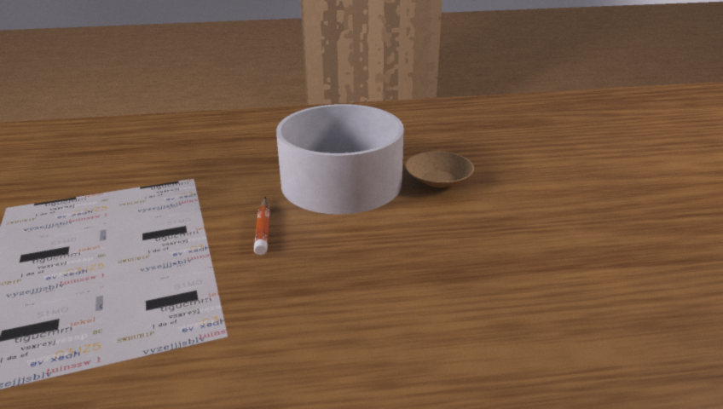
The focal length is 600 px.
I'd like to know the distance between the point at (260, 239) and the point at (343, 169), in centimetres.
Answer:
12 cm
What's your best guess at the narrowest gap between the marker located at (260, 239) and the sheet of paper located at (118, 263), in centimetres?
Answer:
4 cm
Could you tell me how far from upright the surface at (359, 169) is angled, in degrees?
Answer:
0 degrees
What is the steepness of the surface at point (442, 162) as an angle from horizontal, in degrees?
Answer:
39 degrees
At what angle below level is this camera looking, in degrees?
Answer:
31 degrees
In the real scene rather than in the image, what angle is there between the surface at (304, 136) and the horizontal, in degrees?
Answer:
90 degrees
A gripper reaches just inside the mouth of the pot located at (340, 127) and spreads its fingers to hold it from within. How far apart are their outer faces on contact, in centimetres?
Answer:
14 cm
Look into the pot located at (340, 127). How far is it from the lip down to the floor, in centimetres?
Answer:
7 cm
